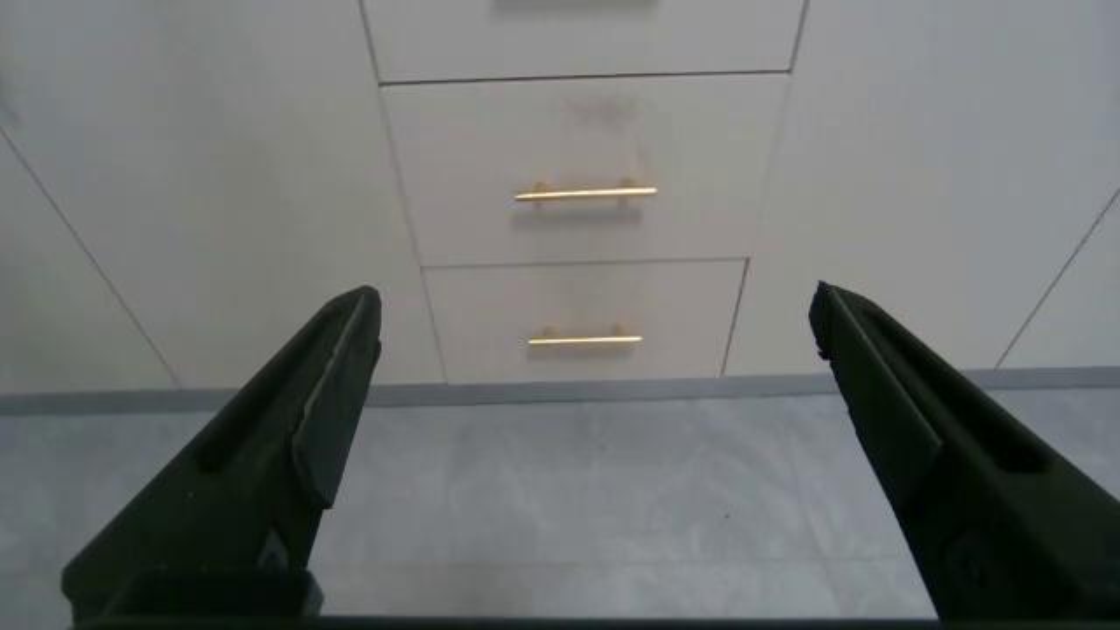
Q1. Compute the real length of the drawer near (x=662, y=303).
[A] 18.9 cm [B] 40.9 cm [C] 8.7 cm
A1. B

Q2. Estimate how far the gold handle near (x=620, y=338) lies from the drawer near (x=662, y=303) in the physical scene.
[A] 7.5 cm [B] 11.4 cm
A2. A

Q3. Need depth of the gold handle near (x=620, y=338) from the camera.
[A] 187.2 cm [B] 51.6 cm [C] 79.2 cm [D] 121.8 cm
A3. C

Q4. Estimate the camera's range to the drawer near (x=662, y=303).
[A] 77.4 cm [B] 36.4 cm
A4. A

